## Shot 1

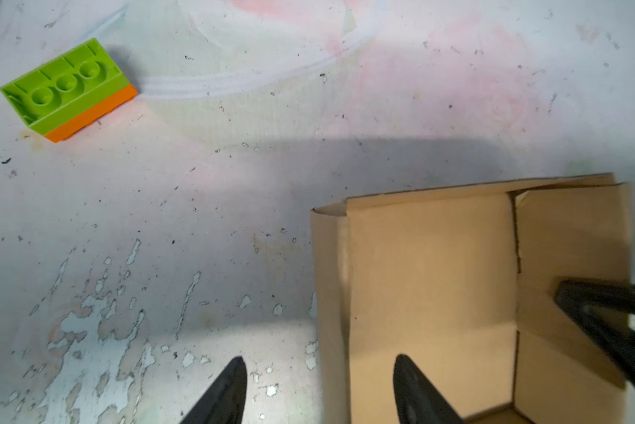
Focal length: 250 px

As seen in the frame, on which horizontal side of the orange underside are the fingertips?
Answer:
right
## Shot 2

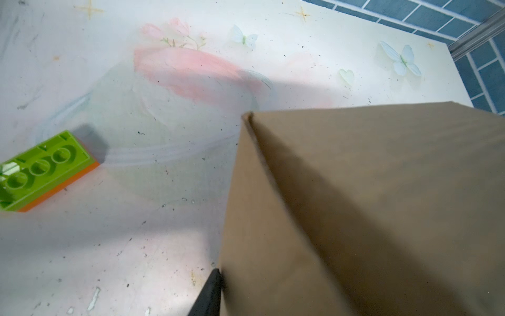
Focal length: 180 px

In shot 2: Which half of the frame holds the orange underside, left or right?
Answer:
left
